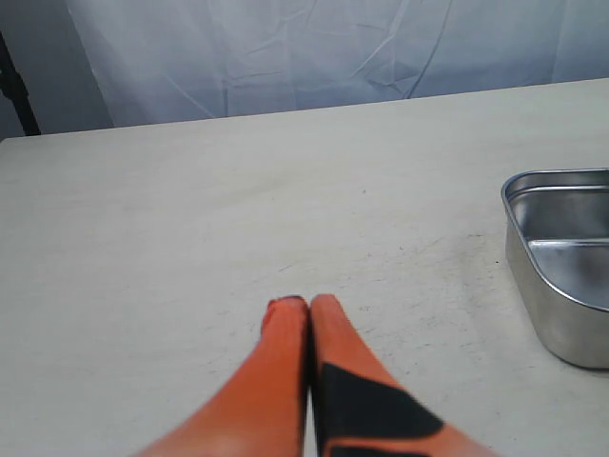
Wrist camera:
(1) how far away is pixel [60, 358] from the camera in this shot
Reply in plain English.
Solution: I'd estimate 33.4 centimeters.
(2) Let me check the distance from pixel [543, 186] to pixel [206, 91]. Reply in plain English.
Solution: 48.4 centimeters or so.
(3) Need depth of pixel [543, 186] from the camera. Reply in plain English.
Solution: About 36.6 centimeters from the camera.
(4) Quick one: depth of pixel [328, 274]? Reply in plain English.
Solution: Pixel [328, 274] sits about 37.9 centimeters away.
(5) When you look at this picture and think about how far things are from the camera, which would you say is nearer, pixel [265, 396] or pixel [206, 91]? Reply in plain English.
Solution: Pixel [265, 396], I think.
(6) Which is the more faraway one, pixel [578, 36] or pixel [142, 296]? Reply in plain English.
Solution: Pixel [578, 36] is further.
